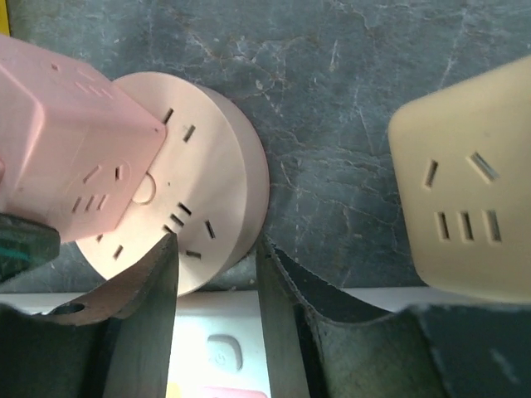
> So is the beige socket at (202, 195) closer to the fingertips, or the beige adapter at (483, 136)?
The beige socket.
